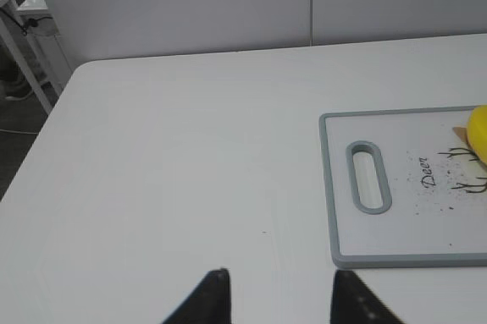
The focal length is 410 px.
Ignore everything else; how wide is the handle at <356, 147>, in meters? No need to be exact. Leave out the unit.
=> 0.04
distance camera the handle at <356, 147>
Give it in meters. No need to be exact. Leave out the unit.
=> 0.50
